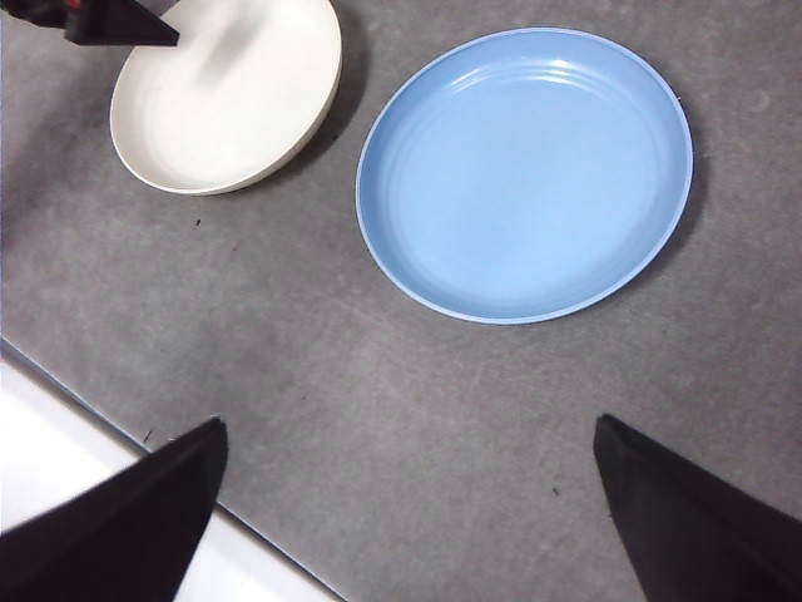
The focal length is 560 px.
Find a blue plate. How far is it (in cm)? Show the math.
Pixel: (528, 166)
Edges: (357, 176), (691, 176)
Size in the image = 691 − 357 = 334 px
Physical size ≈ 19.7 cm
Depth = focal length × physical size ÷ size in the image = 560 × 19.7 ÷ 334 = 33.0 cm
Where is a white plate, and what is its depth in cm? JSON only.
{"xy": [213, 112], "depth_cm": 45.2}
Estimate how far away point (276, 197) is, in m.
0.41
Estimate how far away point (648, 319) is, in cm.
31.6
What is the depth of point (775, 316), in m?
0.30
